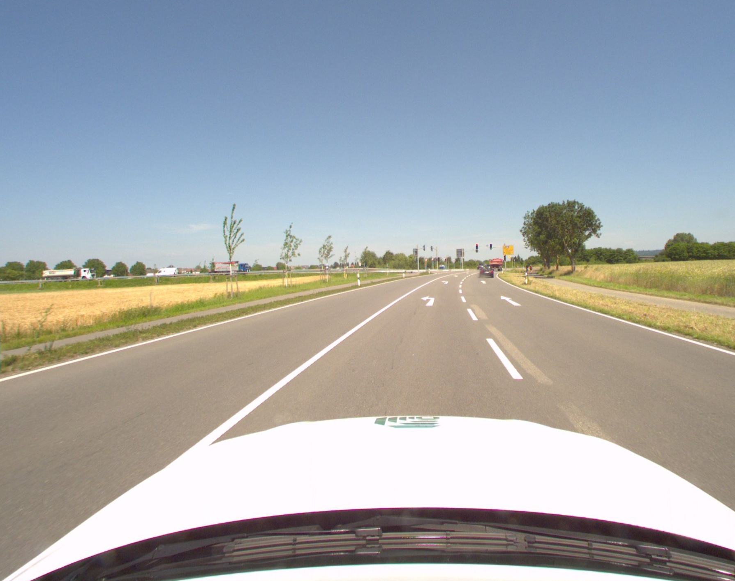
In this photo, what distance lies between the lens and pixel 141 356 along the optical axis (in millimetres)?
7499

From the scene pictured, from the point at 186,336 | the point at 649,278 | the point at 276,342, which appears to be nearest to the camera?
the point at 276,342

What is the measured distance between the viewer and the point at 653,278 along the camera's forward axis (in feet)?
76.2

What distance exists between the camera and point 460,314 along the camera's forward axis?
12590mm

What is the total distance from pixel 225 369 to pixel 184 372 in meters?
0.56

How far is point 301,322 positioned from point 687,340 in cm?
912

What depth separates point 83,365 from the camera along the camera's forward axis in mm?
6834

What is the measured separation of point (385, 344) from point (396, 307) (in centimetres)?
727

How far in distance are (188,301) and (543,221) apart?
136ft

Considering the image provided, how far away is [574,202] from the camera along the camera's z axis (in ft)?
149

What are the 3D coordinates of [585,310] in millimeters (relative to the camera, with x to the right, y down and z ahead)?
(7370, 671, 12946)

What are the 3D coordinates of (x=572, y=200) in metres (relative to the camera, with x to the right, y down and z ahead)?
(25.16, -10.93, 46.33)

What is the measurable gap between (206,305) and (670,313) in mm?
21863

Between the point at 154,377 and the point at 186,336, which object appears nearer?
the point at 154,377

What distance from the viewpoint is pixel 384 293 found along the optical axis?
75.7 ft

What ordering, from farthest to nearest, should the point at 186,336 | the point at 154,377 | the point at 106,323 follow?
the point at 106,323
the point at 186,336
the point at 154,377

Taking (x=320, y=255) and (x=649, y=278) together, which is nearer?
(x=649, y=278)

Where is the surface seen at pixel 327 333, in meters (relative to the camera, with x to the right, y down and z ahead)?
(-0.91, 0.98, 9.52)

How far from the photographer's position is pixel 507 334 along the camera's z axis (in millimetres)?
8624

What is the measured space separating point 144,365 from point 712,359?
909 centimetres

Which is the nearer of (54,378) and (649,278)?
(54,378)

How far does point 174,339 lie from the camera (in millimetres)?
8999

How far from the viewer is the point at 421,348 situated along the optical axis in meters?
7.46
